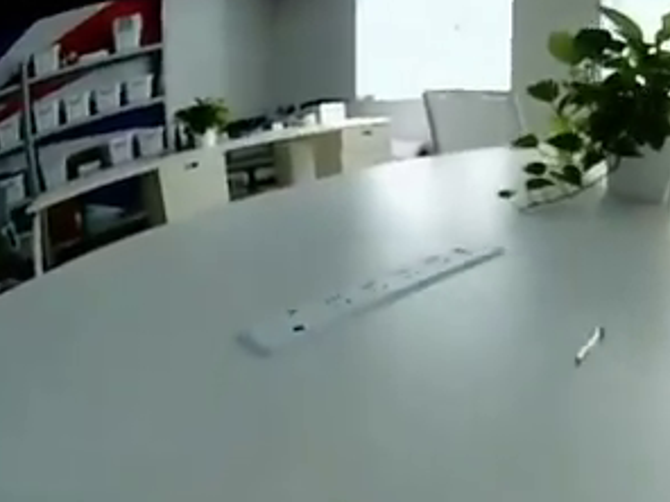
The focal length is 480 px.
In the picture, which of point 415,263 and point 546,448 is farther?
point 415,263

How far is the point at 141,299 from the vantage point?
0.53m

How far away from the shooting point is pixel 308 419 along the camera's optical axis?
279 mm

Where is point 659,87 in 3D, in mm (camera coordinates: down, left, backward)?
(-300, -490, -616)

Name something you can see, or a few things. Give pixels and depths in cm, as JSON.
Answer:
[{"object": "potted plant", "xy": [639, 89], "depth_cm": 63.4}, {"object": "power strip", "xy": [367, 290], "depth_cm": 44.9}]

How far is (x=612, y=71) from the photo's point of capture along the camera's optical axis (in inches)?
26.88

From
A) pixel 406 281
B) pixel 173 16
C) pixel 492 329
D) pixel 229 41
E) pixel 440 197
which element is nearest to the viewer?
pixel 492 329

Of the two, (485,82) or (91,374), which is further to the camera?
(485,82)

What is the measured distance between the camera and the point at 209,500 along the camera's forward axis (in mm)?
225

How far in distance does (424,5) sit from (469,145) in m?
2.41

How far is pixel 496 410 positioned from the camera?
25.7 cm

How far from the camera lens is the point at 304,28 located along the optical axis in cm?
480.4

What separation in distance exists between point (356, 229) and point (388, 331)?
0.957 feet

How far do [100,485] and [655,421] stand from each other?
1.126 feet

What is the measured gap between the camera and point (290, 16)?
16.322 ft

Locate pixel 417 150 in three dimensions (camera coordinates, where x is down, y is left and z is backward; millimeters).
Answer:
(-778, -595, -3580)

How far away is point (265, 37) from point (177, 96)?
1211 millimetres

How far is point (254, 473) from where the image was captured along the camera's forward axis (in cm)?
24.1
